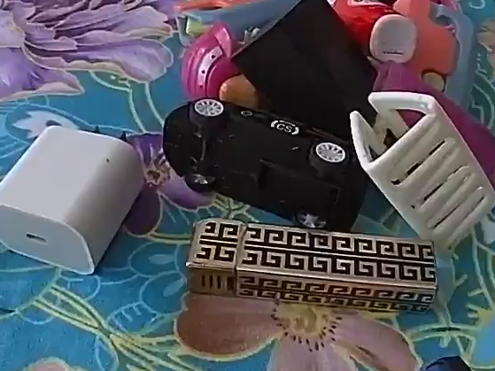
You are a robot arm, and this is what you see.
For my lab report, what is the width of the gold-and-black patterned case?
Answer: 2.3 cm
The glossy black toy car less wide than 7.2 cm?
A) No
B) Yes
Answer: B
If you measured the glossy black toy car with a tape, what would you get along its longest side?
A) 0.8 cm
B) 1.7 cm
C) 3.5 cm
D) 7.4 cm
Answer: D
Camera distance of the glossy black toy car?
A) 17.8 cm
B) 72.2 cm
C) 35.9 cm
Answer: A
